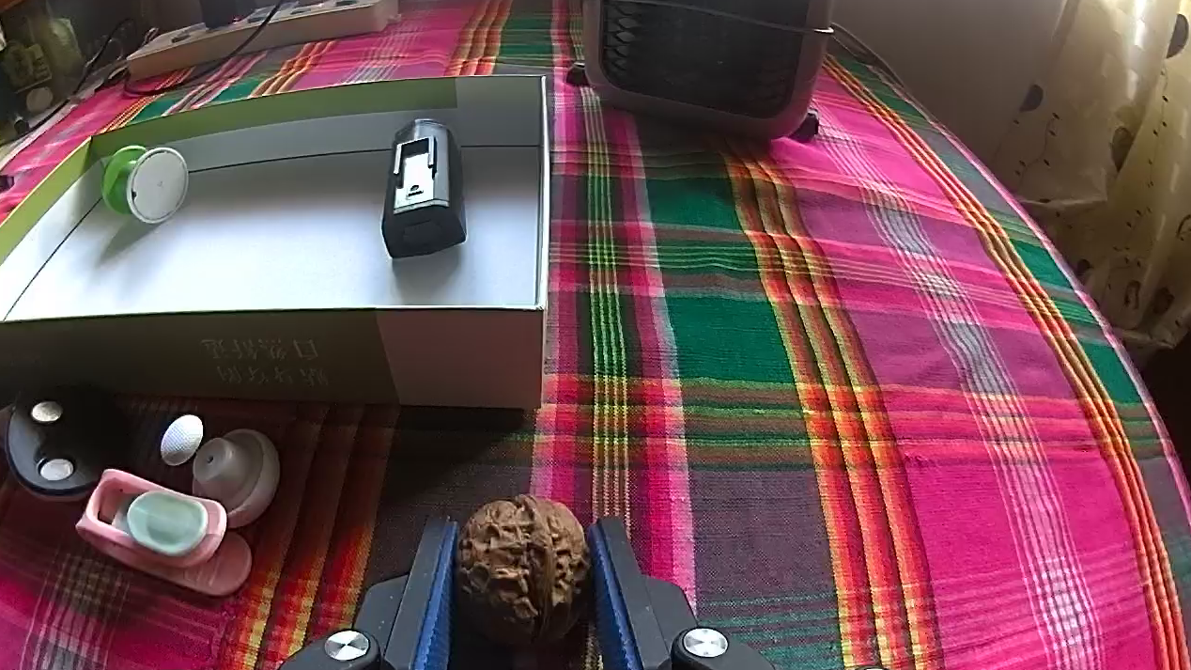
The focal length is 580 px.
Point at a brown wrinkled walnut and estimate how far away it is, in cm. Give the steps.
Location: (523, 554)
Opposite edges: (523, 495), (523, 645)
Apparent span = 645 - 495 = 150 px
True span ≈ 3.0 cm
Distance from the camera = focal length * true span / apparent span = 580 * 3.0 / 150 = 11.6 cm
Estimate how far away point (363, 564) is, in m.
0.127
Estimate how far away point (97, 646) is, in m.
0.108
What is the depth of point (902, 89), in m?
0.361
